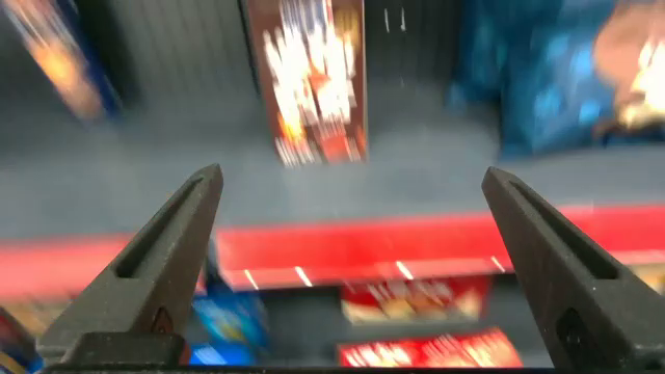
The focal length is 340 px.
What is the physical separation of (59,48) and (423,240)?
0.448m

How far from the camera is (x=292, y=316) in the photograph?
608 millimetres

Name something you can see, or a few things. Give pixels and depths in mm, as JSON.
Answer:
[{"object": "brown box", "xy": [311, 88], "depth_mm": 289}]

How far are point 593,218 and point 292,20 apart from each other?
0.267 m

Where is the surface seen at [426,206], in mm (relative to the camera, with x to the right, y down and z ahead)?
(72, 15, 262)

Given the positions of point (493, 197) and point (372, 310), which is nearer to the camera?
point (493, 197)

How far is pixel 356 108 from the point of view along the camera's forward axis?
296 millimetres

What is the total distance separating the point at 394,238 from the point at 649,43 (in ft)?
0.784

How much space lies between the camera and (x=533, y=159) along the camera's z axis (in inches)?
11.64

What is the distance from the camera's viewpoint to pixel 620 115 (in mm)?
269

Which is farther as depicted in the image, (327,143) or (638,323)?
(327,143)

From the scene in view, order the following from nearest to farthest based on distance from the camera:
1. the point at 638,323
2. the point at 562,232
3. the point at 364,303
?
the point at 638,323, the point at 562,232, the point at 364,303

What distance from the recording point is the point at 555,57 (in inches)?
10.73

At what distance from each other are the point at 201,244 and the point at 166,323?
27mm

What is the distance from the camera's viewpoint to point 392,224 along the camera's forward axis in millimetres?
256

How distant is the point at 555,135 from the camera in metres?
0.278

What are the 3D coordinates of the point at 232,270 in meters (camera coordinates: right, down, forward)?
(-0.077, 0.064, 0.260)

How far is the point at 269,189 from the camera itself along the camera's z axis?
0.951 feet
